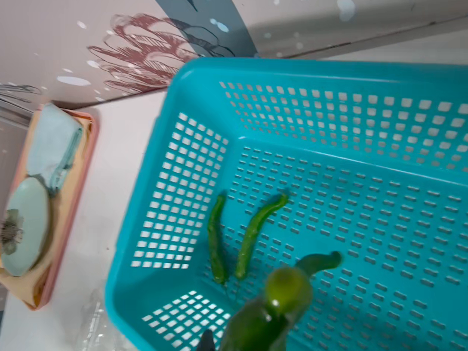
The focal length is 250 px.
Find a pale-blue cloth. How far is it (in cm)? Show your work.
Location: (59, 131)
Edges: (42, 180), (64, 112)
Apparent span = √((64 - 42)² + (180 - 112)²) = 71 px
True span ≈ 14.1 cm
Depth = focal length × true span / apparent span = 250 × 14.1 / 71 = 49.6 cm
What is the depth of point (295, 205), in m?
0.282
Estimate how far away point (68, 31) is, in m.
0.362
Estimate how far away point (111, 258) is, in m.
0.417
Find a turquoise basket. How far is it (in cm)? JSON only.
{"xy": [430, 165], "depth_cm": 21.7}
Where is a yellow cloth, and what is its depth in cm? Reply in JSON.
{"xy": [27, 285], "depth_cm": 48.1}
